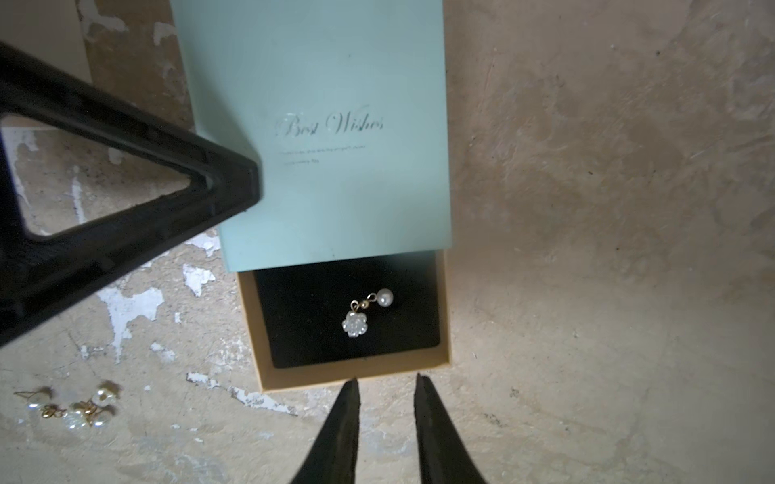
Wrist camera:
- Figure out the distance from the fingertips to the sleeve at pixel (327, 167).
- 8.0cm.
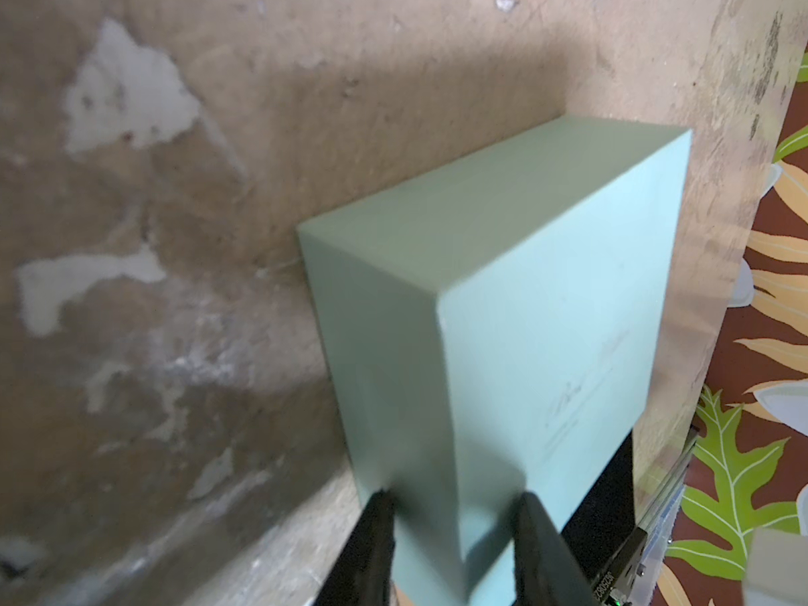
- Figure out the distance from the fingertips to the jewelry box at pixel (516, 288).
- 5.4cm.
